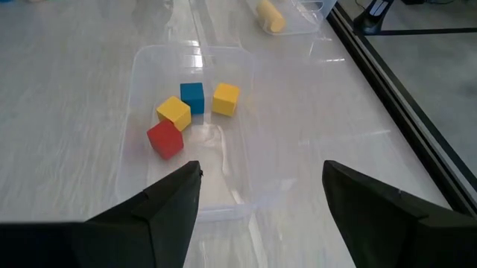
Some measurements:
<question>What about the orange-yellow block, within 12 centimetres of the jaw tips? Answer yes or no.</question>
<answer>No.</answer>
